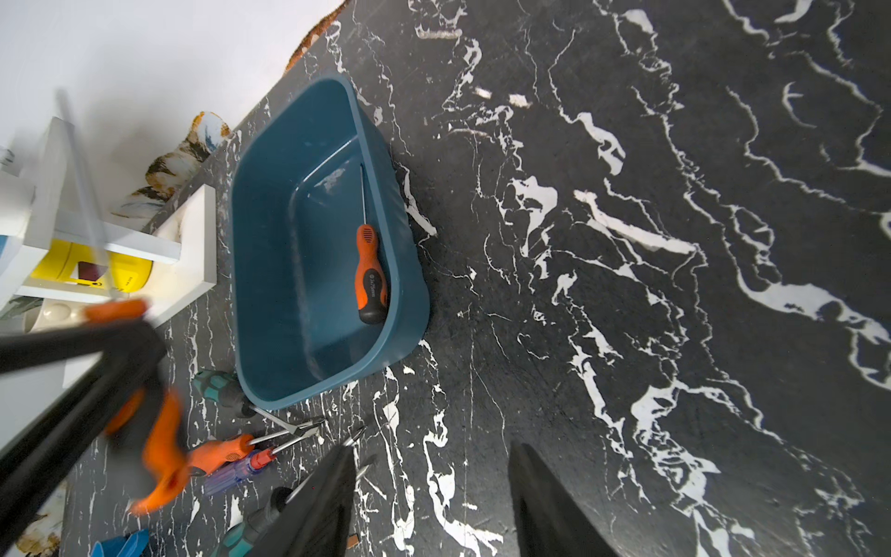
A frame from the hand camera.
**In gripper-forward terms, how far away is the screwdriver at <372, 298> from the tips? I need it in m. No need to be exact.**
0.16 m from the fingertips.

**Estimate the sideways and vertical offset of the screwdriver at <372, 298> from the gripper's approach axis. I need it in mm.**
Move the gripper 50 mm to the left and 36 mm down.

